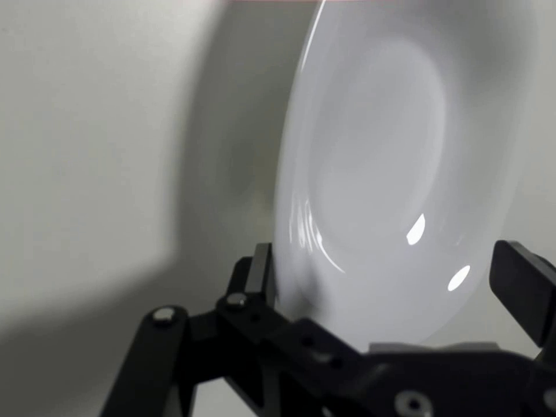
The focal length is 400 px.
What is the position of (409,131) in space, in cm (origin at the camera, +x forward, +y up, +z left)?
(23.0, 4.6, -7.8)

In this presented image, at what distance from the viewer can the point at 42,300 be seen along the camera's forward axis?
0.442ft

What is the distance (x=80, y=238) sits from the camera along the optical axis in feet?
0.449

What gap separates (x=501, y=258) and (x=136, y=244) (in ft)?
0.459

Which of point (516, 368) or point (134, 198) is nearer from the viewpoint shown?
point (516, 368)

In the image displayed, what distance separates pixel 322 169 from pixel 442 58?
4.15 inches

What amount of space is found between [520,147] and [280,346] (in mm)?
245

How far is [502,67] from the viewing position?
230 mm

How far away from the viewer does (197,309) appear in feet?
0.566

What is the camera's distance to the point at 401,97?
0.711ft

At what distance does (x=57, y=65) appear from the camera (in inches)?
4.76

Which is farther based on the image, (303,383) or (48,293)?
(48,293)

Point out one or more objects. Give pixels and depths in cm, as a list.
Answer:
- plate (380, 145): 21.6 cm

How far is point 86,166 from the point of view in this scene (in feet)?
0.434

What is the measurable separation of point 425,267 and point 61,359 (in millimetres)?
199

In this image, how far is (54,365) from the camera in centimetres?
14.2

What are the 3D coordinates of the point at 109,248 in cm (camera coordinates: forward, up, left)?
(14.3, -1.4, 5.9)

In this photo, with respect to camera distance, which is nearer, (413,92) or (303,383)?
(303,383)
